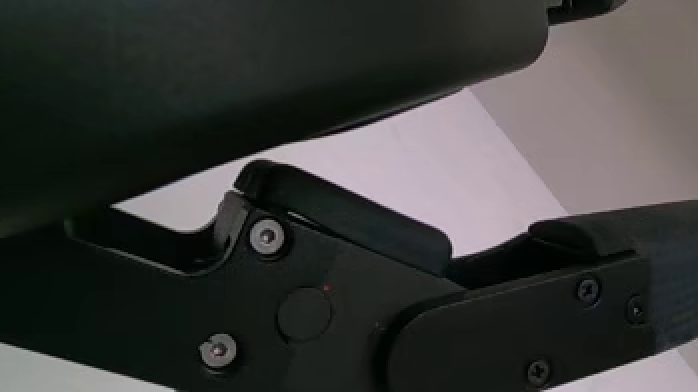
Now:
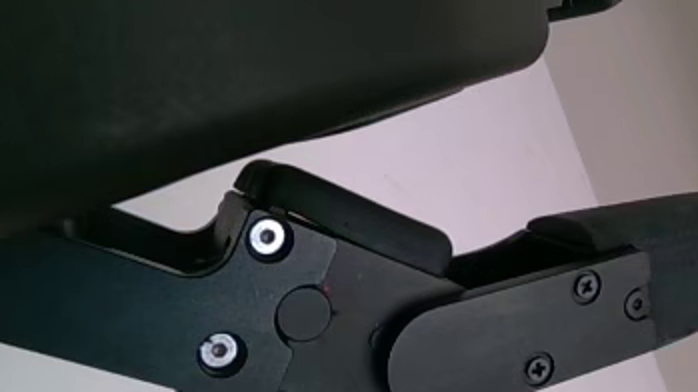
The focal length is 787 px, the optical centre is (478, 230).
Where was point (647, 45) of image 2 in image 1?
[582, 75]
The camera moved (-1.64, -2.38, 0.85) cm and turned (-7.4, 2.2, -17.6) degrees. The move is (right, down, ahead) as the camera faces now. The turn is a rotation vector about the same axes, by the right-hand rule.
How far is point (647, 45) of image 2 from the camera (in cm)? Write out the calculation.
Match in image 1: (582, 75)
Lens distortion: small
Without the rotation = (582, 75) rotated by (7.4, -2.2, 17.6) degrees = (613, 5)
Disparity in y = 5 − 45 = -40 px
Pixels from centre = 5 − 230 = -225 px
Depth = (focal length × move down − pixels from centre × move ahead) ÷ disparity = (787 × (-2.38) − (-225) × 0.85) ÷ (-40) = (-1873.06 − (-191.25)) ÷ (-40) = -1681.81 ÷ (-40) = 42.0 cm
